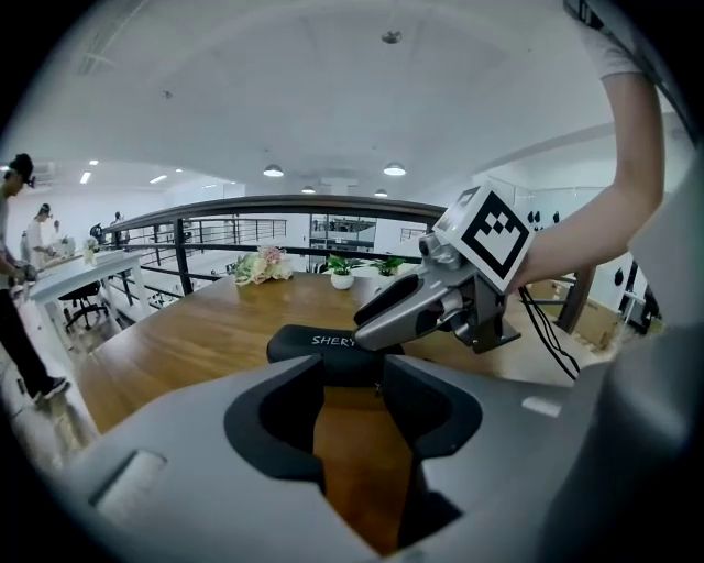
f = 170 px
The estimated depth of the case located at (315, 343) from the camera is seventeen centimetres.
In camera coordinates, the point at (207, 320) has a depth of twenty-five centimetres.
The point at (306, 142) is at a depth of three hundred thirty-seven centimetres.
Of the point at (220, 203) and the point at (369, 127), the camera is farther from the point at (369, 127).
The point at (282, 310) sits thirty-two centimetres from the camera.
